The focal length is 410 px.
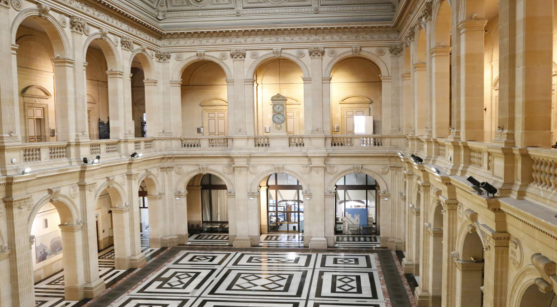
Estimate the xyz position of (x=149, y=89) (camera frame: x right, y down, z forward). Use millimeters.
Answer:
(-6666, -3294, 21157)

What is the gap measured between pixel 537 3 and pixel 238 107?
16.0 meters

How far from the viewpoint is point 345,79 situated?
23482mm

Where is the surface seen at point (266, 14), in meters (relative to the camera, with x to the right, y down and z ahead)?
(-0.60, -7.17, 20.94)

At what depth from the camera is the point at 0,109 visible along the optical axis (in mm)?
11967

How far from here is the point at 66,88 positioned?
14518mm

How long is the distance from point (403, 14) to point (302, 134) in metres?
8.74

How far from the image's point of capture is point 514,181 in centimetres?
707

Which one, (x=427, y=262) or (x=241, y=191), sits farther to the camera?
(x=241, y=191)

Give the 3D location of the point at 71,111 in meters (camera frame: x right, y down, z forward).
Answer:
(-7.39, -1.52, 14.75)

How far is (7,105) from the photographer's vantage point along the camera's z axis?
12144 mm

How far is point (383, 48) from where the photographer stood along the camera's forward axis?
66.6 ft

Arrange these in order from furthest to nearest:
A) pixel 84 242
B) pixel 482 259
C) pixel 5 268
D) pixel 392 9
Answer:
pixel 392 9 > pixel 84 242 > pixel 5 268 > pixel 482 259

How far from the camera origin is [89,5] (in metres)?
15.7

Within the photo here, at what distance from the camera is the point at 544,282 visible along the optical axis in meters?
5.80

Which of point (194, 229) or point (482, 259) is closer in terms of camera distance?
point (482, 259)

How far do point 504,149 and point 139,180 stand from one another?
1619 centimetres

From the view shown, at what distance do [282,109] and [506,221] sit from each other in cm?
1608

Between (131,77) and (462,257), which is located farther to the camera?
(131,77)

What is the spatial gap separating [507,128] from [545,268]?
2619 mm

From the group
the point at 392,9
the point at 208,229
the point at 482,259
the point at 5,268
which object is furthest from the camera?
the point at 208,229

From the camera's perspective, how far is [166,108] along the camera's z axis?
2162 centimetres

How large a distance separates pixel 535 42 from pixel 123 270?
17.8 metres
